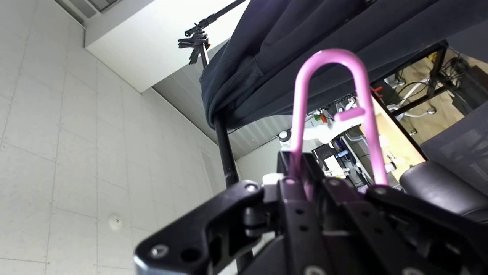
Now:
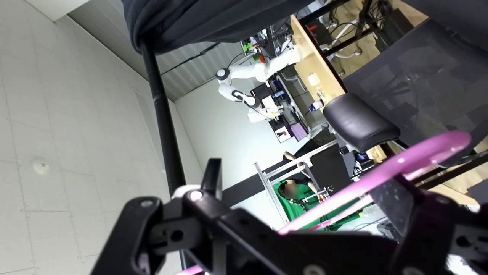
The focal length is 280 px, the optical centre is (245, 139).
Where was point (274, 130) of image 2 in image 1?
hidden
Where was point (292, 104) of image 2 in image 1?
[357, 164]
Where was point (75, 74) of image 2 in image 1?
[153, 137]
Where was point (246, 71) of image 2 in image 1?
[308, 133]
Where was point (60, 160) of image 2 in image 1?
[132, 217]
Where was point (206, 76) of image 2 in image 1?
[267, 137]
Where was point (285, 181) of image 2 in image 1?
hidden
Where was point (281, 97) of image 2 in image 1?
[345, 157]
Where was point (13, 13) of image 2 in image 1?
[112, 88]
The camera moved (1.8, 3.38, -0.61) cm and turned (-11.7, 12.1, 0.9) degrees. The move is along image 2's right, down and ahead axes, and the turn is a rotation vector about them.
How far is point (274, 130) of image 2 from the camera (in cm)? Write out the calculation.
Match in image 1: hidden, so can't triangulate
Depth ≈ 476.4 cm
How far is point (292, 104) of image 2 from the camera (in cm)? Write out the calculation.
Match in image 1: (357, 164)
Lens distortion: small
Corrected for the turn = (357, 164) rotated by (11.7, -12.1, -0.9) degrees = (293, 105)
Disparity in x = 293 - 292 = 1 px, too small to triangulate
Depth ≈ 471.6 cm
